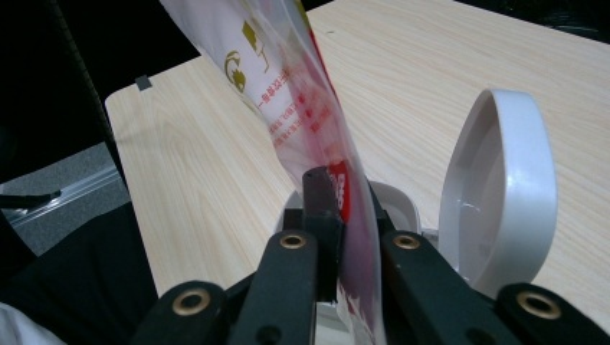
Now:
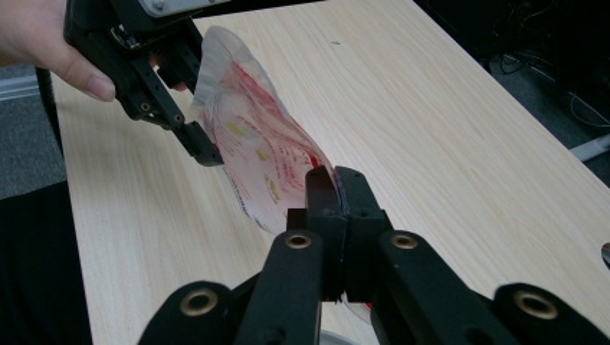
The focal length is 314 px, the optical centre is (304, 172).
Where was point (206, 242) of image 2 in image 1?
[240, 195]
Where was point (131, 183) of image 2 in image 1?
[174, 168]
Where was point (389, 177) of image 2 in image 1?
[402, 110]
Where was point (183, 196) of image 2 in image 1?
[216, 167]
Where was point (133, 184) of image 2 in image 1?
[175, 169]
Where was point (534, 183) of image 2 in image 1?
[565, 77]
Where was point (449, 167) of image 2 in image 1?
[463, 88]
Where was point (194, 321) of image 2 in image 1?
on the gripper
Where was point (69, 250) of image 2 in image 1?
[137, 244]
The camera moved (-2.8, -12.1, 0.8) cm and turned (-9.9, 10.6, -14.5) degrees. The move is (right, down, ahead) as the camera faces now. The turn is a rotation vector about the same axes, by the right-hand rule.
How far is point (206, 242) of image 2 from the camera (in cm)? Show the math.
Same point in image 1: (240, 195)
Lens distortion: small
Without the rotation = (240, 195) rotated by (9.9, -10.6, 14.5) degrees = (179, 115)
Disparity in y = 115 − 242 = -127 px
Pixels from centre = 115 − 172 = -57 px
Depth = (focal length × move down − pixels from centre × move ahead) / disparity = (314 × (-12.1) − (-57) × 0.8) / (-127) = (-3799.4 − (-45.6)) / (-127) = -3753.8 / (-127) = 29.6 cm
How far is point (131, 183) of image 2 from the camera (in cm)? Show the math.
Same point in image 1: (174, 168)
Lens distortion: small
Without the rotation = (174, 168) rotated by (9.9, -10.6, 14.5) degrees = (108, 65)
Disparity in y = 65 − 183 = -118 px
Pixels from centre = 65 − 172 = -107 px
Depth = (focal length × move down − pixels from centre × move ahead) / disparity = (314 × (-12.1) − (-107) × 0.8) / (-118) = (-3799.4 − (-85.6)) / (-118) = -3713.8 / (-118) = 31.5 cm
